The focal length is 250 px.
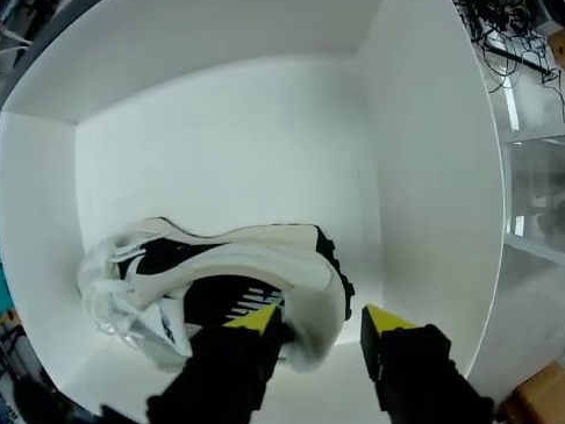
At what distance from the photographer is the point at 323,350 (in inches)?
4.61

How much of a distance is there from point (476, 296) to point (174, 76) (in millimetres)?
297

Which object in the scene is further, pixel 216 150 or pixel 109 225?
pixel 109 225

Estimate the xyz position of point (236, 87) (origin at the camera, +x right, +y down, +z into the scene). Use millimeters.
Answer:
(-47, -117, 208)

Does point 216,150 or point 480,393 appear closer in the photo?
point 216,150

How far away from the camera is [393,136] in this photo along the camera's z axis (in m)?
0.161

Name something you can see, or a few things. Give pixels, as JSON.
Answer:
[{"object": "shoe", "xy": [220, 285]}]

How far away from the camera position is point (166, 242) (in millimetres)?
189

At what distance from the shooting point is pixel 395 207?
0.574 ft

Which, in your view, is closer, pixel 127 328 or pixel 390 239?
pixel 127 328

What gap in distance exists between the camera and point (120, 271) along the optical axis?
16.7 cm

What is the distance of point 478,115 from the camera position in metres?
0.070

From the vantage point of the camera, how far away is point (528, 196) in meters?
0.836

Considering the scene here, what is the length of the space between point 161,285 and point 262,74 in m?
0.193

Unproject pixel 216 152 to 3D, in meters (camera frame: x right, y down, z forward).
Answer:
(-0.062, -0.054, 0.216)

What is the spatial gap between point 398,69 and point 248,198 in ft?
0.527

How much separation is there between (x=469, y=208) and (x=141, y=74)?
0.920 feet

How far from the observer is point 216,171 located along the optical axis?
0.218 m
